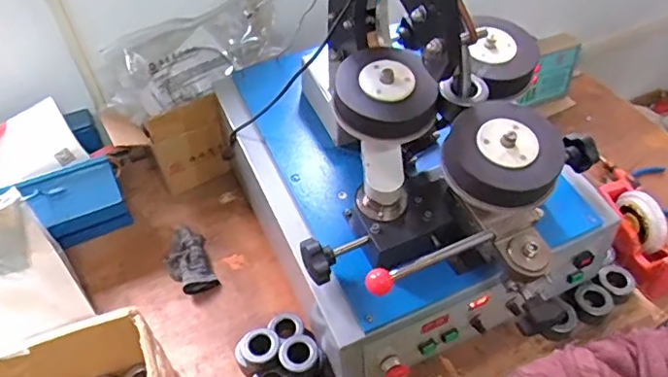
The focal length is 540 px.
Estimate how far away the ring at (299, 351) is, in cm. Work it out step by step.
Edge pixels: (278, 354), (319, 354)
True span ≈ 6.6 cm
Span in the image = 319 − 278 = 41 px
Distance from the camera = focal length × true span ÷ span in the image = 540 × 6.6 ÷ 41 = 86.9 cm
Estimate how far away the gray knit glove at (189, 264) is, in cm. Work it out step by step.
Edge pixels: (177, 227), (200, 293)
True span ≈ 13.4 cm
Span in the image = √((200 − 177)² + (293 − 227)²) = 70 px
Distance from the camera = focal length × true span ÷ span in the image = 540 × 13.4 ÷ 70 = 103.4 cm
